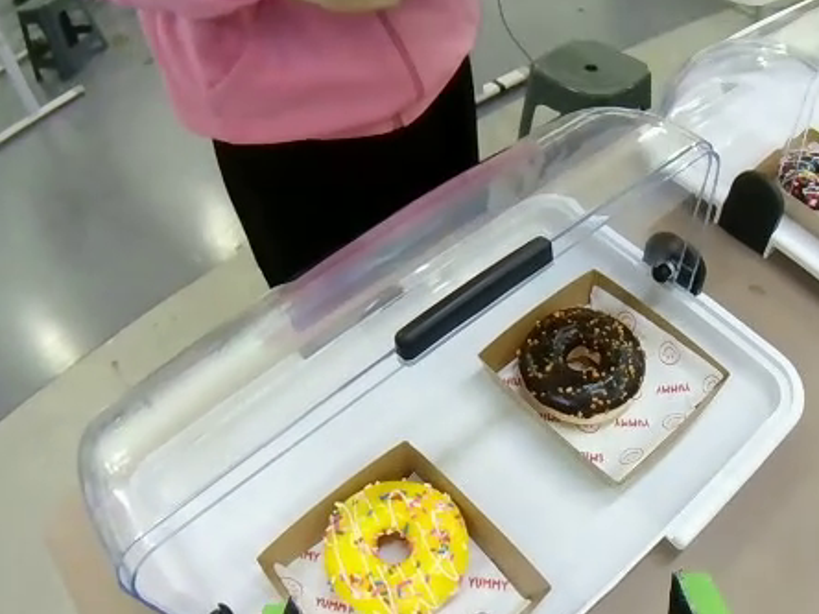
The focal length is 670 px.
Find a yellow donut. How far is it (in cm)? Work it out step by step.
Position in the image: (408, 590)
Edges: (325, 552), (467, 552)
Apparent size = 467 - 325 = 142 px
Real size ≈ 9.1 cm
Depth = focal length * real size / apparent size = 670 * 9.1 / 142 = 42.9 cm
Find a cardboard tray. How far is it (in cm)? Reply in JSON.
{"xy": [401, 461], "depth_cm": 45.5}
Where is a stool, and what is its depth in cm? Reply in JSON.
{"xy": [581, 74], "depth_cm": 158.8}
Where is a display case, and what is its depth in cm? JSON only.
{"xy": [766, 93], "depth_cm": 48.4}
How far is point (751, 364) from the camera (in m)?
0.49
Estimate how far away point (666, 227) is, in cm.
53.8
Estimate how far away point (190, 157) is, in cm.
212.0
